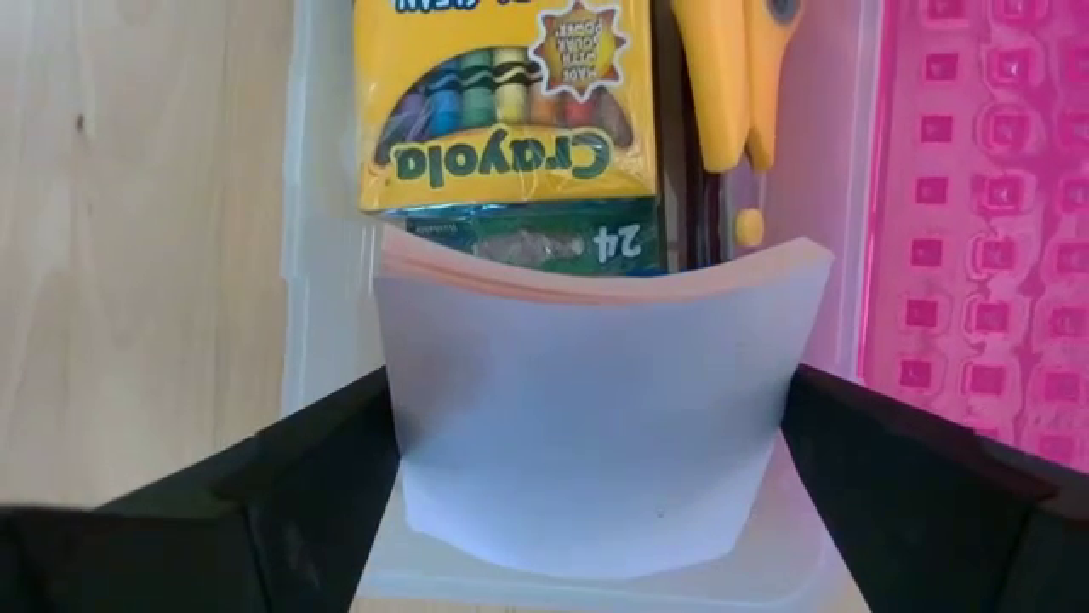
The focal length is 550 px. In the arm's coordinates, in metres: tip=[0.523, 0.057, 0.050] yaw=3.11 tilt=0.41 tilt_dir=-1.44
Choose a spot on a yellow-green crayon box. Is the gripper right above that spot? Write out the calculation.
Yellow-green crayon box: at (502, 103)
Going straight down, the gripper lands at: (595, 400)
Gap right in the image ≈ -0.020 m
Gap up in the image ≈ 0.064 m
Image right, in the arm's axes = (cos(yaw), sin(yaw)) = (cos(3.11), sin(3.11)) = (-1.000, 0.032)
Image up, in the arm's axes = (-sin(yaw), cos(yaw)) = (-0.032, -1.000)
Move = gap right × image right + gap up × image up = -0.020 × (-1.000, 0.032) + 0.064 × (-0.032, -1.000) = (0.018, -0.065) m
New position = tip + move = (0.523, 0.057) + (0.018, -0.065) = (0.541, -0.008) m
Length of the move = √(0.018² + (-0.065)²) = 0.067 m
Lined up (within 0.02 m)? 0.067 ≥ 0.02, so no
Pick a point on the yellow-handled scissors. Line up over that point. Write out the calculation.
Yellow-handled scissors: at (735, 70)
Going straight down, the gripper lands at: (595, 400)
Gap right in the image ≈ 0.033 m
Gap up in the image ≈ 0.075 m
Image right, in the arm's axes = (cos(yaw), sin(yaw)) = (cos(3.11), sin(3.11)) = (-1.000, 0.032)
Image up, in the arm's axes = (-sin(yaw), cos(yaw)) = (-0.032, -1.000)
Move = gap right × image right + gap up × image up = 0.033 × (-1.000, 0.032) + 0.075 × (-0.032, -1.000) = (-0.035, -0.074) m
New position = tip + move = (0.523, 0.057) + (-0.035, -0.074) = (0.488, -0.017) m
Length of the move = √((-0.035)² + (-0.074)²) = 0.082 m
Lined up before moving (within 0.02 m)? 0.082 ≥ 0.02, so no
